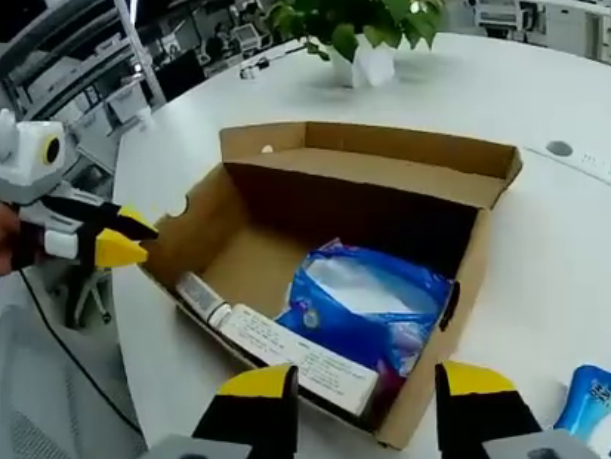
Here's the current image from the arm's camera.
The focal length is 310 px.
Give me the range from the camera to the spot at 561,173. In centimeters, please. Round it. Just the number.
Answer: 28
Would you say the spot at 154,197 sits under 30 centimeters away from the camera? True or false?
Answer: False.
How far is the spot at 604,157 from me, looking through this camera (centimeters)? Round it. Just the number.
Answer: 26
Quick one: depth of the spot at 570,249 (centimeters)? Round it. Just the number.
Answer: 21
Tell me the distance from the viewpoint to the spot at 546,119. In centimeters, please. Round it. Just the number.
Answer: 36
I want to know how far the spot at 366,46 is from the camera. In centimeters, please. Round it. Just the number.
Answer: 56
